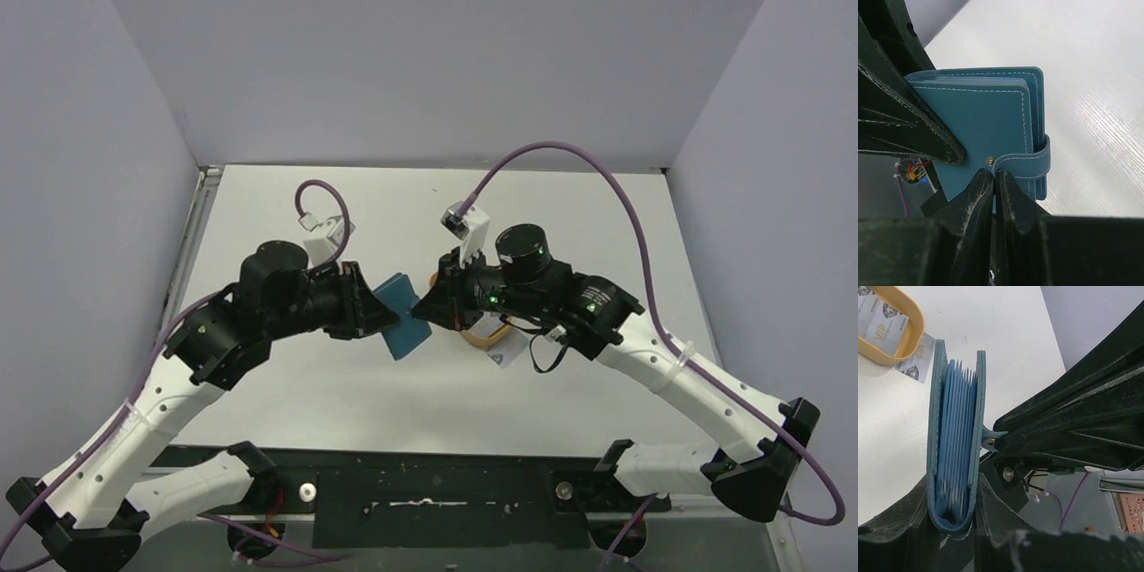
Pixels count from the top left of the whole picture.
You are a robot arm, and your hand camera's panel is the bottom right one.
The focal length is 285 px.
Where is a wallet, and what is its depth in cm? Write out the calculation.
Position in the image: (953, 441)
Edge pixels: (959, 538), (971, 369)
Size in pixels = √((971 − 959)² + (538 − 369)²) = 169 px
Physical size ≈ 6.6 cm
Depth = focal length × physical size / size in pixels = 285 × 6.6 / 169 = 11.1 cm
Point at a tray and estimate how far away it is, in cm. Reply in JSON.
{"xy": [912, 323], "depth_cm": 44.2}
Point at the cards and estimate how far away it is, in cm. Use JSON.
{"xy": [863, 311], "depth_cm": 39.9}
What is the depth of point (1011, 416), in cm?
15.3
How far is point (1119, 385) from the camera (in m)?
0.129
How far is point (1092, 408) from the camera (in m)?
0.133
